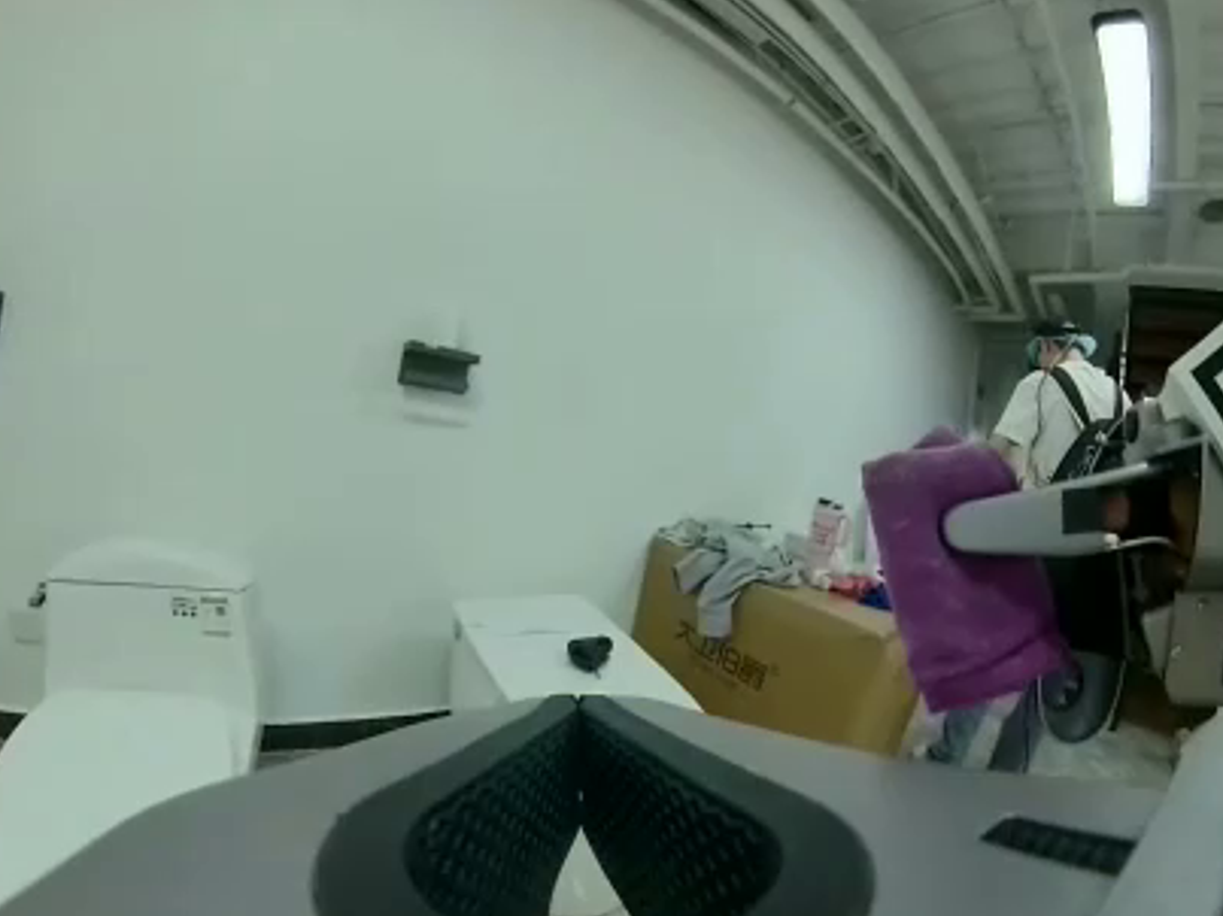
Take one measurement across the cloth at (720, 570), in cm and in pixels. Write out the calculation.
Physical size ~ 29.8 cm
Endpoints: (680, 591), (772, 545)
Size in the image = sqrt((772 - 680)**2 + (591 - 545)**2) = 103 px
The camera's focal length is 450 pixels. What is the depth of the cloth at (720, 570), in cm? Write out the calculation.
Distance from the camera = focal length * physical size / size in the image = 450 * 29.8 / 103 = 130.2 cm
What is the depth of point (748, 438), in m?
1.692
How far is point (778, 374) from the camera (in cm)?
172.6
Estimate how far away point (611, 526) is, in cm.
142.7
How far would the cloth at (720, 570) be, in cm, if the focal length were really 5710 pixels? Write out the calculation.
Distance from the camera = focal length * physical size / size in the image = 5710 * 29.8 / 103 = 1652.0 cm
